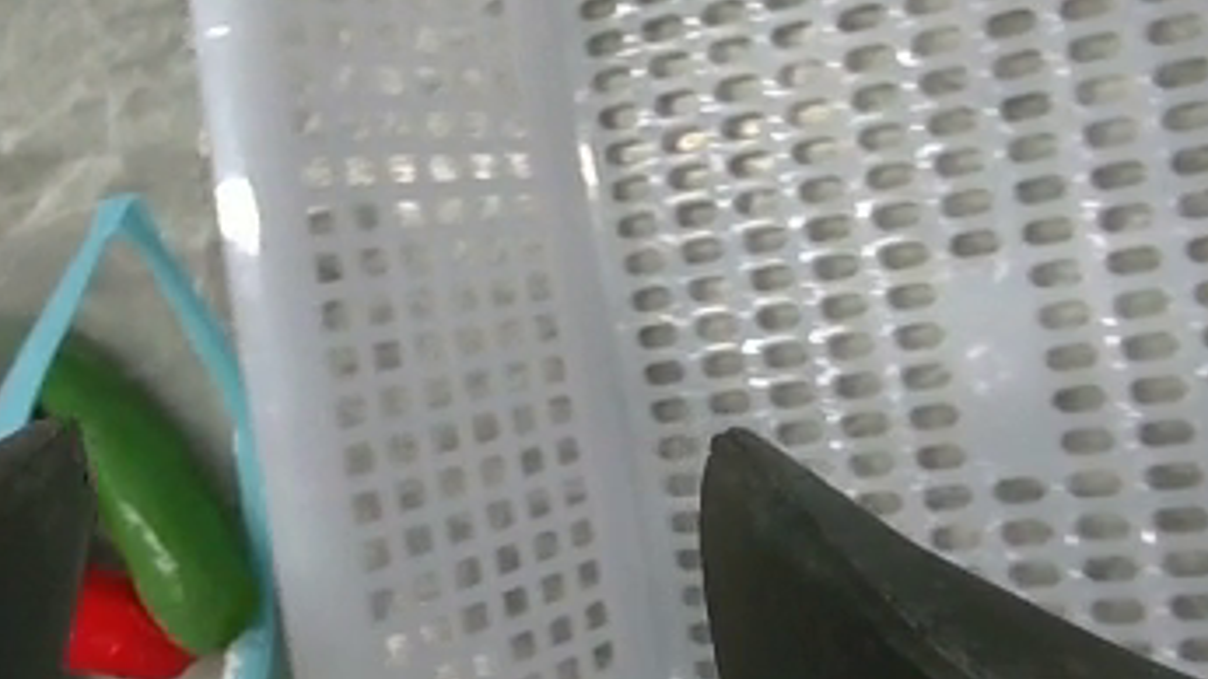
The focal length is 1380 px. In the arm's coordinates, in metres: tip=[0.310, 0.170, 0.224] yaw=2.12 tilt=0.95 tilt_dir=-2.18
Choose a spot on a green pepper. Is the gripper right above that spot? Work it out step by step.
Green pepper: pixel (176, 533)
Spot straight below the gripper: (847, 343)
Error right in the image ≈ -0.185 m
Error up in the image ≈ -0.061 m
Image right, in the arm's axes = (cos(yaw), sin(yaw)) = (cos(2.12), sin(2.12)) = (-0.522, 0.853)
Image up, in the arm's axes = (-sin(yaw), cos(yaw)) = (-0.853, -0.522)
Move = error right × image right + error up × image up = -0.185 × (-0.522, 0.853) + (-0.061) × (-0.853, -0.522) = (0.149, -0.126) m
Target = tip + move = (0.310, 0.170) + (0.149, -0.126) = (0.459, 0.044) m
Length of the move = √(0.149² + (-0.126)²) = 0.195 m
Lined up (within 0.02 m)? 0.195 ≥ 0.02, so no
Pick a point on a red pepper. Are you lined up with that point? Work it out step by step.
Red pepper: pixel (120, 645)
Spot straight below the gripper: (847, 343)
Error right in the image ≈ -0.205 m
Error up in the image ≈ -0.096 m
Image right, in the arm's axes = (cos(yaw), sin(yaw)) = (cos(2.12), sin(2.12)) = (-0.522, 0.853)
Image up, in the arm's axes = (-sin(yaw), cos(yaw)) = (-0.853, -0.522)
Move = error right × image right + error up × image up = -0.205 × (-0.522, 0.853) + (-0.096) × (-0.853, -0.522) = (0.189, -0.125) m
Target = tip + move = (0.310, 0.170) + (0.189, -0.125) = (0.499, 0.045) m
Length of the move = √(0.189² + (-0.125)²) = 0.227 m
Lined up (within 0.02 m)? 0.227 ≥ 0.02, so no
